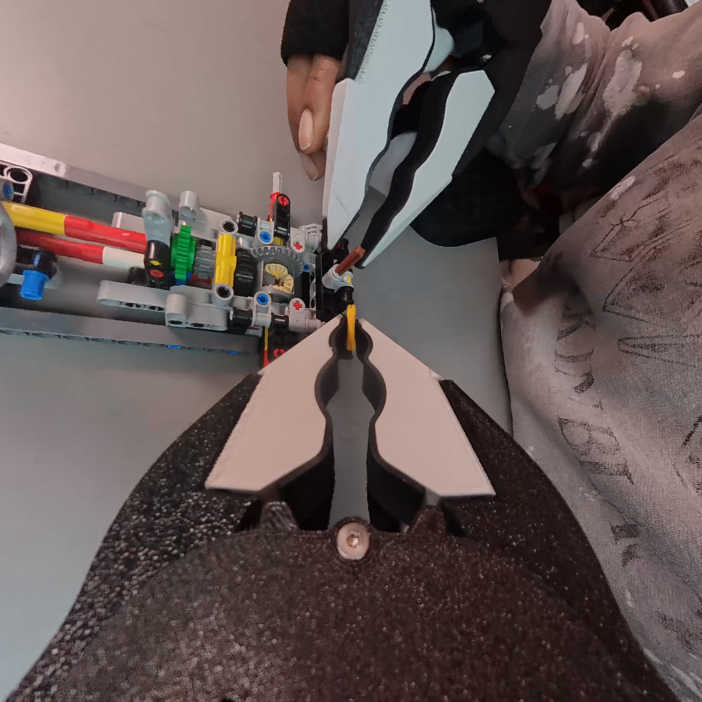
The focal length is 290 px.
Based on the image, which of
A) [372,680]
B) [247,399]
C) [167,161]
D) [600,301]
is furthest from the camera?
[600,301]

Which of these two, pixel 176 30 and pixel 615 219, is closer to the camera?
pixel 176 30

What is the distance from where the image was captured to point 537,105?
256 millimetres

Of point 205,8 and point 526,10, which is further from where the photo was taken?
point 205,8

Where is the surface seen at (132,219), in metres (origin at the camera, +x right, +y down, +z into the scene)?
(-0.093, -0.056, 0.126)

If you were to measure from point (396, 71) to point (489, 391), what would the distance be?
211 millimetres

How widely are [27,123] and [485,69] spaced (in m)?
0.204

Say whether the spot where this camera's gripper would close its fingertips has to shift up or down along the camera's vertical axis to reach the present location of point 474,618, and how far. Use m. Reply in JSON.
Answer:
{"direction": "down", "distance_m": 0.053}

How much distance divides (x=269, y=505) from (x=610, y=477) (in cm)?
22.0

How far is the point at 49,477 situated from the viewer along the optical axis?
10.5 centimetres

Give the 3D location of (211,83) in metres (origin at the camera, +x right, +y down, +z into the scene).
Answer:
(-0.085, -0.162, 0.179)

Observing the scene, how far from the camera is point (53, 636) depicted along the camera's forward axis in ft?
0.315

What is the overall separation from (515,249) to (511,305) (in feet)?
0.370

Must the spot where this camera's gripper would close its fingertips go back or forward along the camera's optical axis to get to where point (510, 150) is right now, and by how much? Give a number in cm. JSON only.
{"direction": "forward", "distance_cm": 14.3}

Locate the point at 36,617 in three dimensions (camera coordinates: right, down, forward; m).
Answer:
(-0.102, 0.086, 0.095)

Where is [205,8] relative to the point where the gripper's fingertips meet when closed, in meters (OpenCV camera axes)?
(-0.094, -0.207, 0.038)

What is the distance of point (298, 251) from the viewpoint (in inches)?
5.71

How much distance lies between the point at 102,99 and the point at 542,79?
0.307m

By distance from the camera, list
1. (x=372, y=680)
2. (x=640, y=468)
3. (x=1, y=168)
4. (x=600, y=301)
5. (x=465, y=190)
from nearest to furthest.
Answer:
1. (x=372, y=680)
2. (x=1, y=168)
3. (x=640, y=468)
4. (x=600, y=301)
5. (x=465, y=190)

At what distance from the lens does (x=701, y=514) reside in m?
0.156

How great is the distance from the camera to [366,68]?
11.3 centimetres

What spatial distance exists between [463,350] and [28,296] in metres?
0.241

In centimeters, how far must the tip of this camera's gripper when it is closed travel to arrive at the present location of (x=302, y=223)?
8.1

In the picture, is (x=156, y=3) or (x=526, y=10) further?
(x=156, y=3)

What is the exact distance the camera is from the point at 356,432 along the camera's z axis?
0.557ft

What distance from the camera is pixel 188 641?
41 mm

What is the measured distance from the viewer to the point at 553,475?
0.678 feet
